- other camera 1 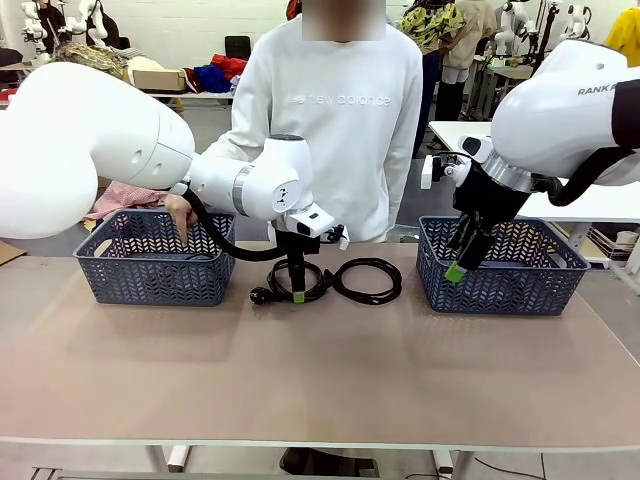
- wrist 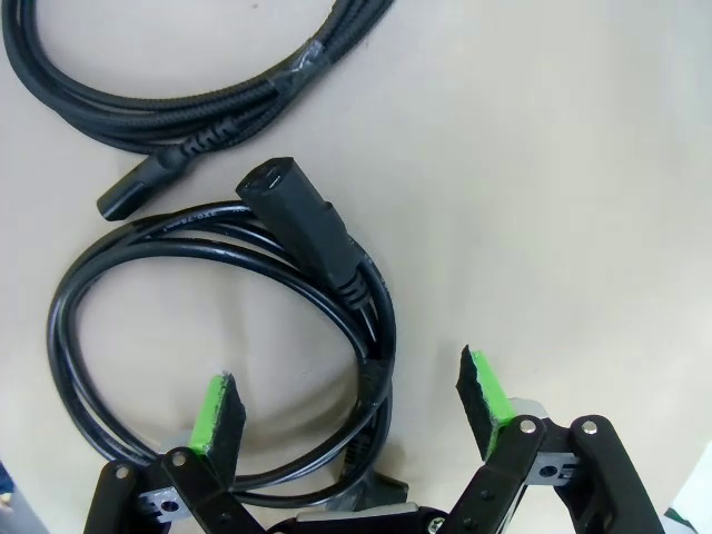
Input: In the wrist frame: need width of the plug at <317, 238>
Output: 2.0 centimeters
